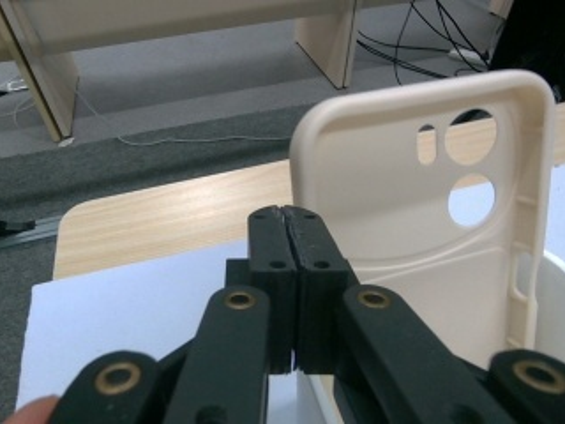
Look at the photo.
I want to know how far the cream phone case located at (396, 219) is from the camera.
I'd say 13.1 centimetres.
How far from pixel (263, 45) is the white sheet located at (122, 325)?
Around 215.6 centimetres, point to point.
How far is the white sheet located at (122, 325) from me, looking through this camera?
22.4 centimetres or so.
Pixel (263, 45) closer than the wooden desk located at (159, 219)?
No.
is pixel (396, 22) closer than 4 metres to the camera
Yes.
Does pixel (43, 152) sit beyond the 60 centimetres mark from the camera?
Yes.
